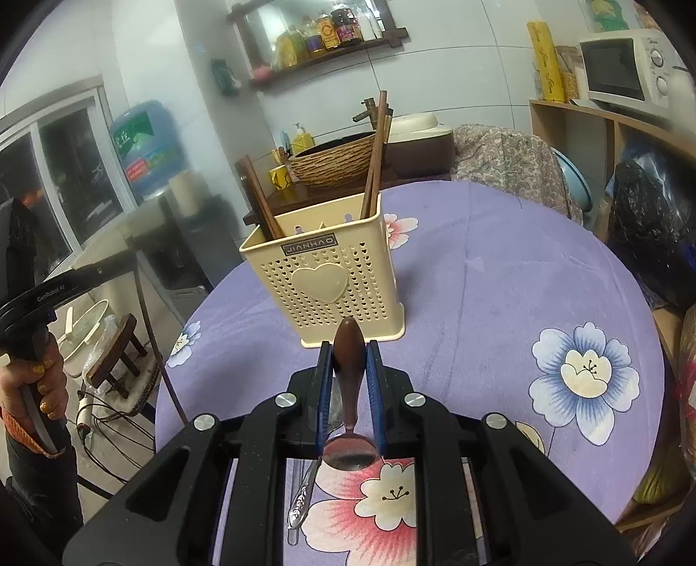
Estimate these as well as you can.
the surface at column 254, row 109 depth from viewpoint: 41.9 in
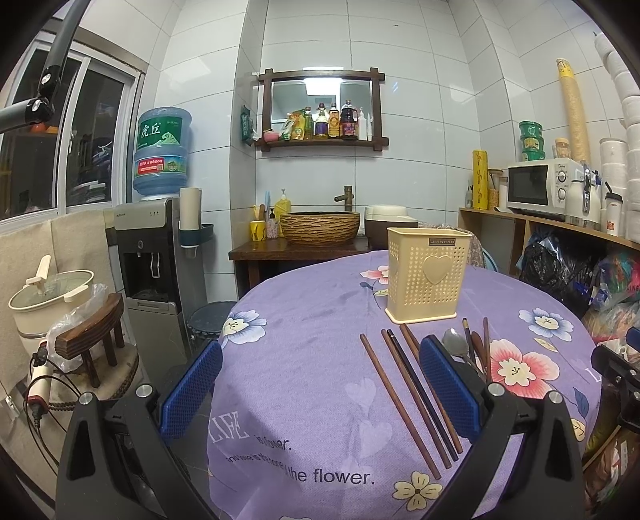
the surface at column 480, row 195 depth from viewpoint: 45.7 in
